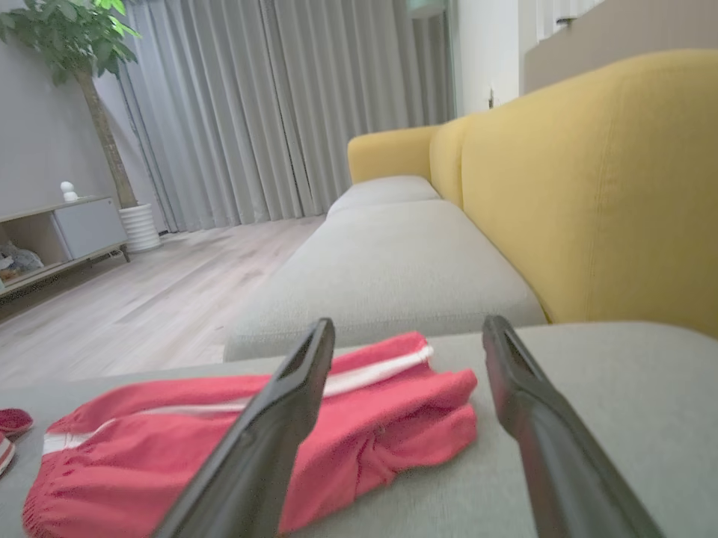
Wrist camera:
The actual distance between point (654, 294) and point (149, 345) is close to 1.57 meters.
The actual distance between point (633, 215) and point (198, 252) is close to 2.91 meters.
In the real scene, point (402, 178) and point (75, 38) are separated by 2.38 meters, point to point.
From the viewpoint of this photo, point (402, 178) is 2.46 meters away.
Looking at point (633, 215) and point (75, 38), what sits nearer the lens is point (633, 215).
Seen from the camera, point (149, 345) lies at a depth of 1.45 meters.
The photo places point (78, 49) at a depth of 2.80 meters.
